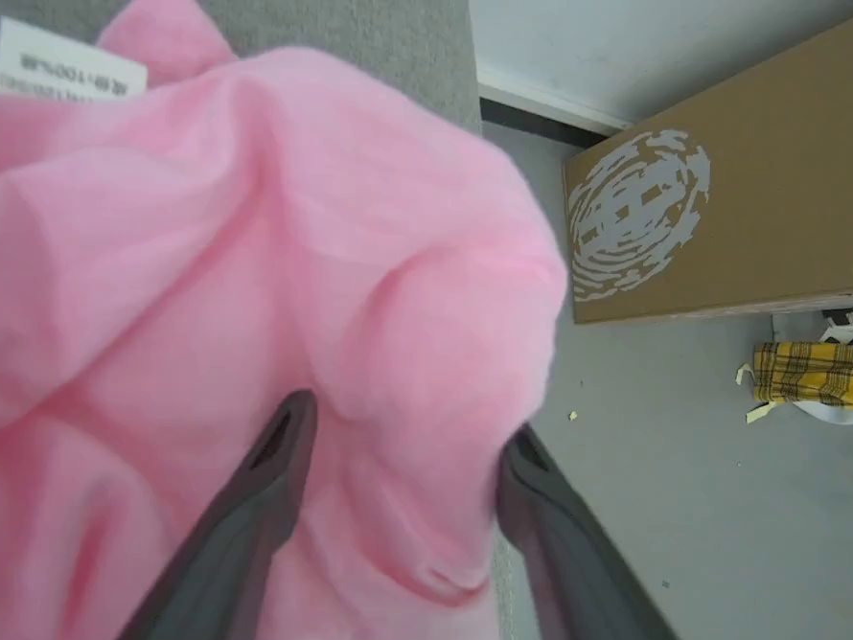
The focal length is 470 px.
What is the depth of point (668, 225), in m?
0.54
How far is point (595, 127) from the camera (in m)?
0.64
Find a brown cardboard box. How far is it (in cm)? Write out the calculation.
Pixel: (794, 173)
Edges: (784, 51), (806, 305)
Size in the image = √((806 - 784)² + (305 - 51)²) = 255 px
True size ≈ 24.0 cm
Distance from the camera = focal length × true size / size in the image = 470 × 24.0 / 255 = 44.2 cm
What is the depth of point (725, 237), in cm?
48.1
